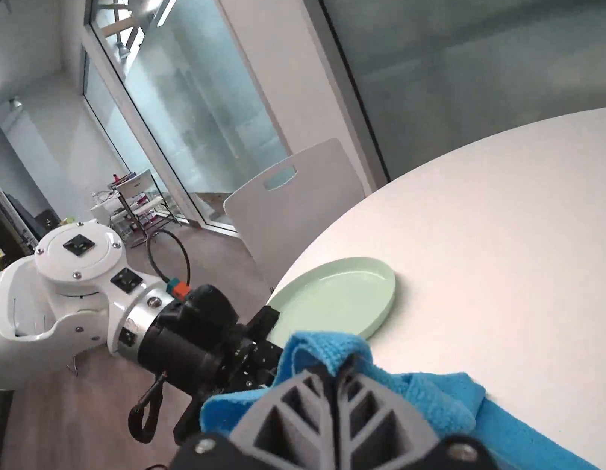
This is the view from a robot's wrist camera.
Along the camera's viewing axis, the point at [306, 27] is 1.2 m out.
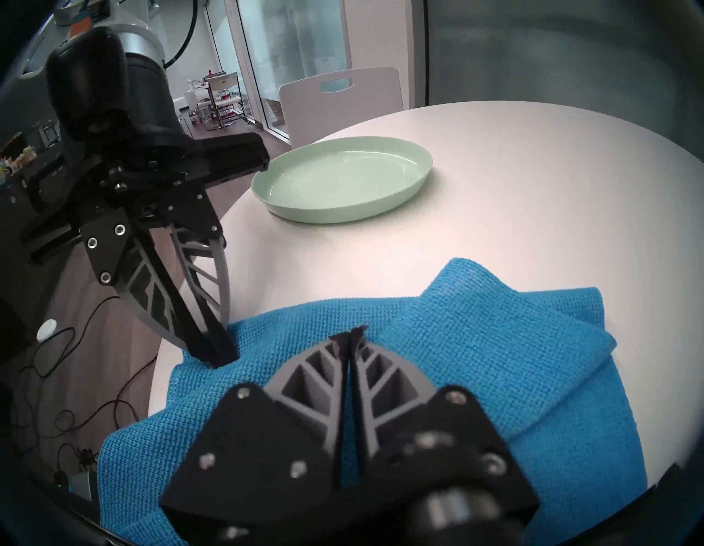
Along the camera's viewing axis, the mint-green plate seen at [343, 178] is 0.3 m out.
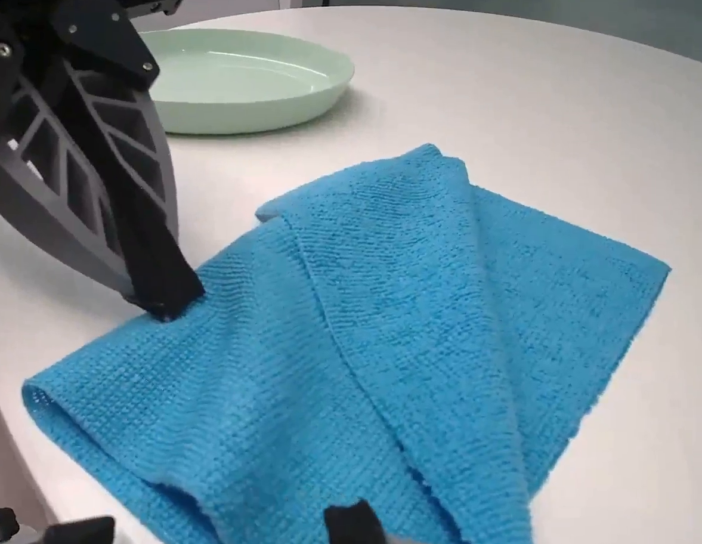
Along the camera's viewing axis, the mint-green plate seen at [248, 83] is 0.4 m out.
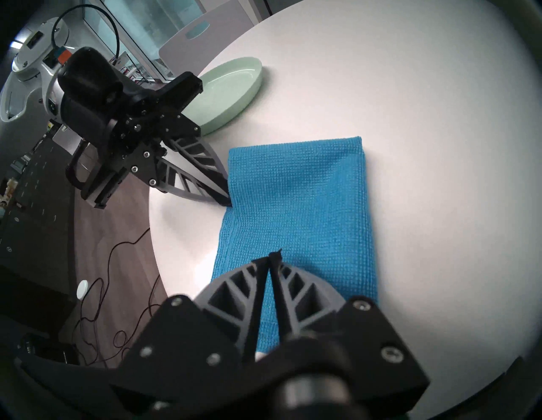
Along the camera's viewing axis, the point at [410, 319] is 0.1 m out.
